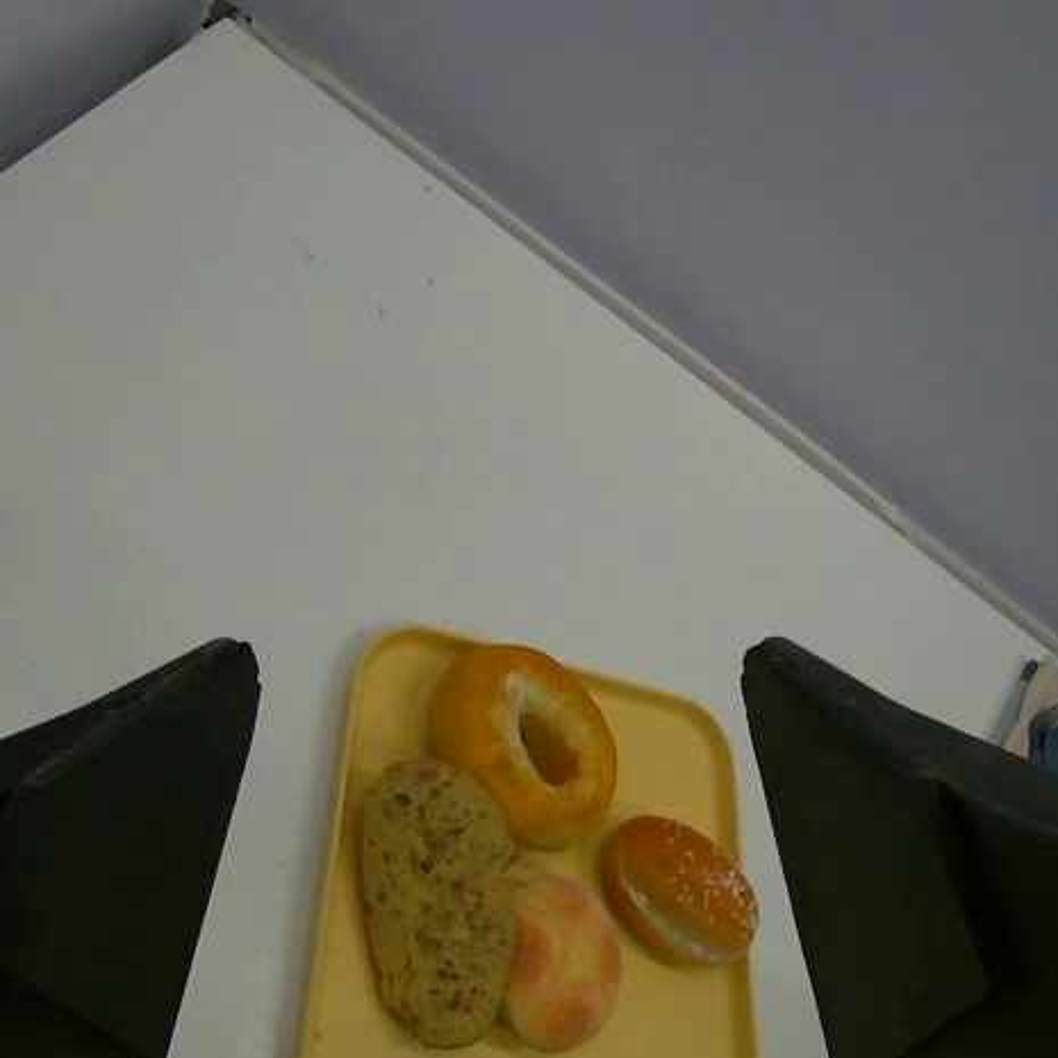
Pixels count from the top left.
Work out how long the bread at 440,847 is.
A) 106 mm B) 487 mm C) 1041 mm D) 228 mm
A
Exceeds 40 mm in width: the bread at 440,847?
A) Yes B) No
A
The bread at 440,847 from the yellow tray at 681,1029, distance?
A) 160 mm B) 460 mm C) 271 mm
A
